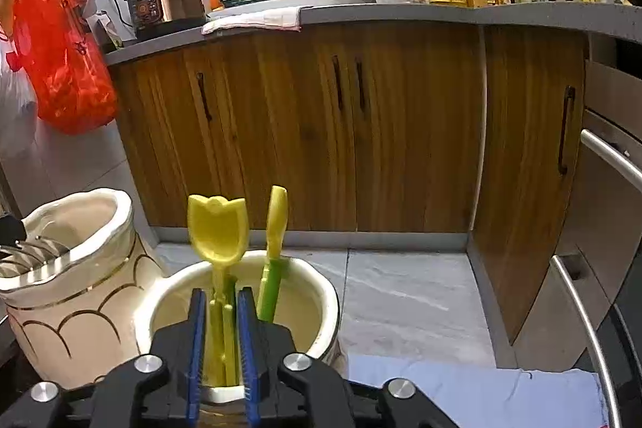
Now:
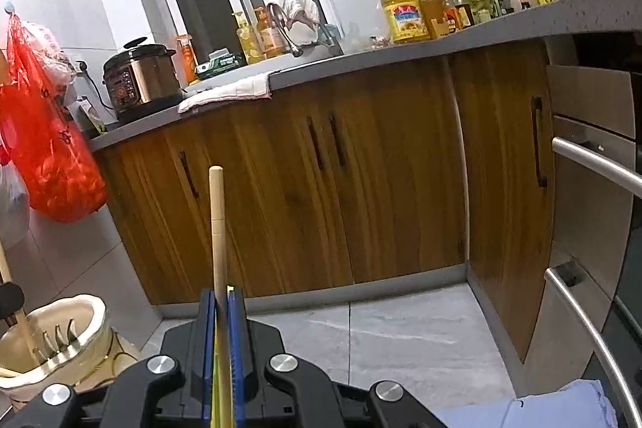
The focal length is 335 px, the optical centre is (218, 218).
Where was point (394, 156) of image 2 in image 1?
[415, 111]
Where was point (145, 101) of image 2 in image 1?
[166, 21]
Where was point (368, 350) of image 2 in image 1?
[361, 300]
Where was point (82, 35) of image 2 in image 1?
out of view
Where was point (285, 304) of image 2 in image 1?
[284, 240]
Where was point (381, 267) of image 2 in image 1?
[385, 220]
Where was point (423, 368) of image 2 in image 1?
[413, 329]
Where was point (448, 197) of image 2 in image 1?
[462, 163]
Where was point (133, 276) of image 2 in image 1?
[134, 195]
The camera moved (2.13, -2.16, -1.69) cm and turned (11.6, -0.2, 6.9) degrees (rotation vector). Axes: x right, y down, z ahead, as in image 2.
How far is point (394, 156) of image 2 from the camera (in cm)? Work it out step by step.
In image 1: (415, 111)
Lens distortion: too large to triangulate
Depth ≈ 83.2 cm
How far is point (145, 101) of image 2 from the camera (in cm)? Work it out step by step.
In image 1: (166, 21)
Lens distortion: too large to triangulate
Depth ≈ 109.3 cm
